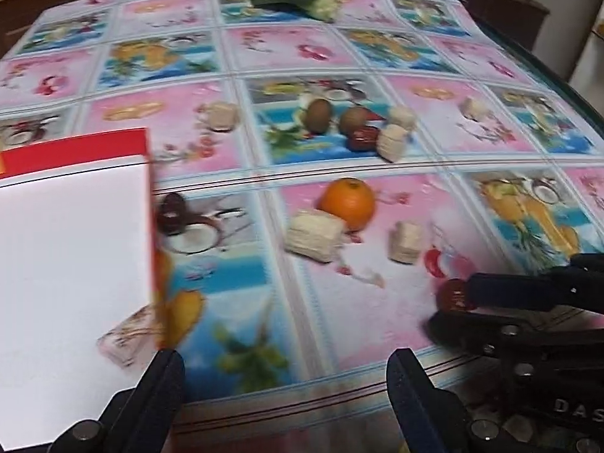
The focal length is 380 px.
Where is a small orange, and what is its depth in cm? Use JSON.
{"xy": [349, 197], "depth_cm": 20.9}
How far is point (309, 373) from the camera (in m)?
0.173
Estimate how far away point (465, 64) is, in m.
0.422
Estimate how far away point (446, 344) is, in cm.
18.1
